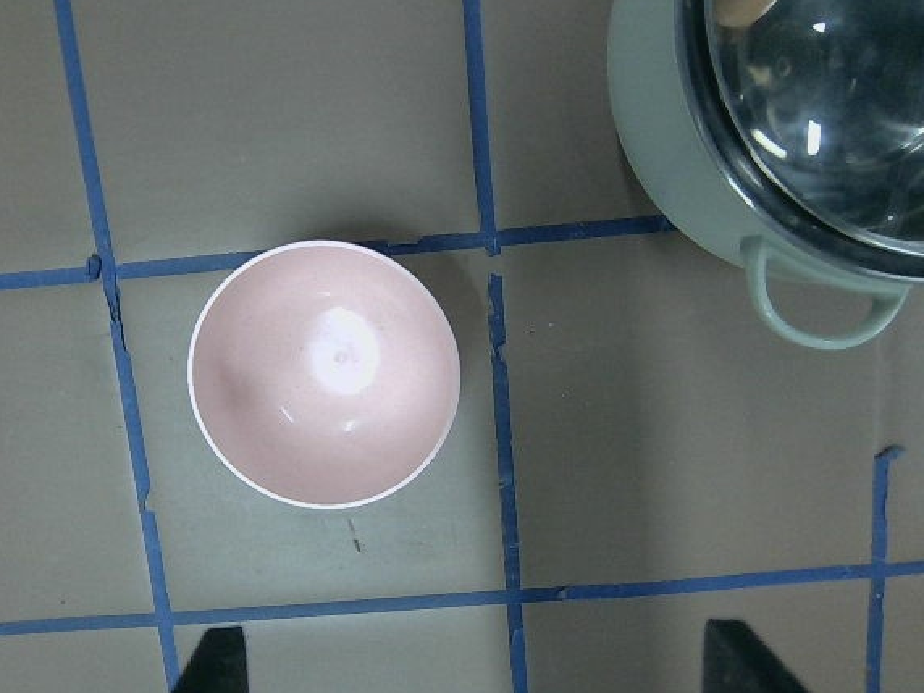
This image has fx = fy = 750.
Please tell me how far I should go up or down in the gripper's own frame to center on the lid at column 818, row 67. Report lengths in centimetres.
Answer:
up 19.4
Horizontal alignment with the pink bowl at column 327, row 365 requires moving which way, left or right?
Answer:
left
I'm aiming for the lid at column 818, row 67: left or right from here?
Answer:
right
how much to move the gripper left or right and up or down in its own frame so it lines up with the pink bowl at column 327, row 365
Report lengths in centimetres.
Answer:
left 6.5, up 3.1
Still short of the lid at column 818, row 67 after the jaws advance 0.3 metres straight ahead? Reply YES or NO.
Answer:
NO
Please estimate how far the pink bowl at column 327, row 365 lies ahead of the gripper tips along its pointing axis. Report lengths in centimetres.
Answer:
31.1
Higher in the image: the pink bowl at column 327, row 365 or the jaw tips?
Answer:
the pink bowl at column 327, row 365
